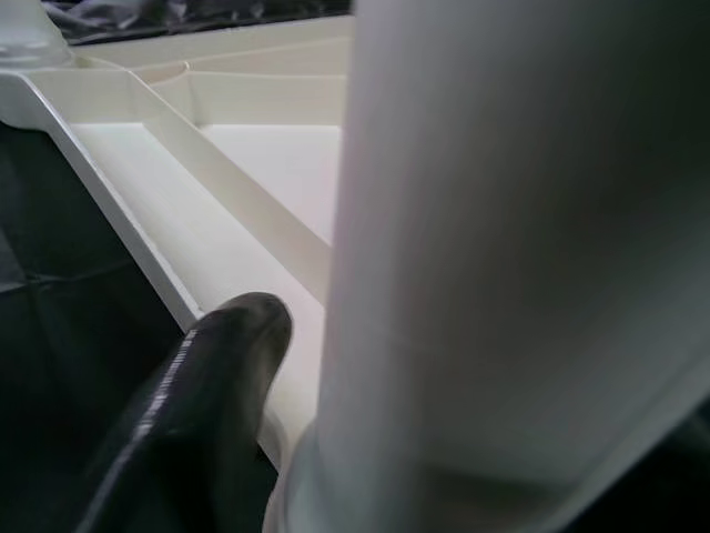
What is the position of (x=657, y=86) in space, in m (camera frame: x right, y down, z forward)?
(0.049, -0.028, 0.073)

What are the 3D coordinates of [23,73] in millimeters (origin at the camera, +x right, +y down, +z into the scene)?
(-192, -106, 260)

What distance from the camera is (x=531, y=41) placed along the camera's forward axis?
92 millimetres

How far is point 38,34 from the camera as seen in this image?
10.38 inches

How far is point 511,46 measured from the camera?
9.6 cm

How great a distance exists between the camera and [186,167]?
23.4 cm

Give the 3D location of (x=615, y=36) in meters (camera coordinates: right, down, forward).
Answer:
(0.051, -0.043, 0.088)

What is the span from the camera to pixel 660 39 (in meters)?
0.077

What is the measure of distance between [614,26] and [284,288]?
0.123 m

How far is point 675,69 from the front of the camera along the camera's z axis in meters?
0.074

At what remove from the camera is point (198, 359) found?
0.067m

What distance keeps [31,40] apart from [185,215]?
0.562 ft

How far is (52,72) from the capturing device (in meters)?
0.259

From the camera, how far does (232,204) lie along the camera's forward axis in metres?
0.197

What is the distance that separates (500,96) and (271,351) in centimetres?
6.8
